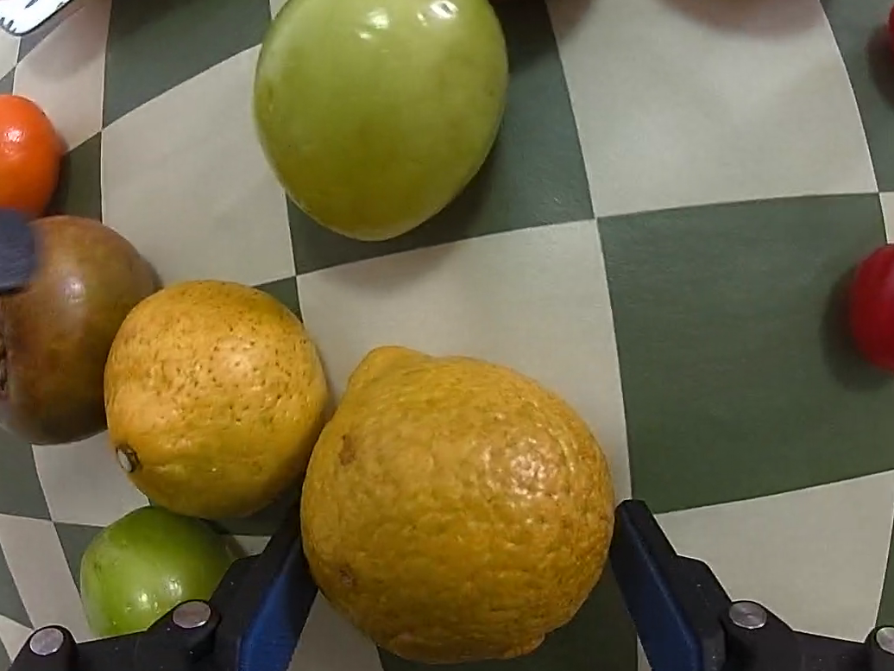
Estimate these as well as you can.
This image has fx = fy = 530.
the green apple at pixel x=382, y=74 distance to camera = 78 mm
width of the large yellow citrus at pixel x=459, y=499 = 57 mm
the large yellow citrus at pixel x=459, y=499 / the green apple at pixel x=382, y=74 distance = 71 mm
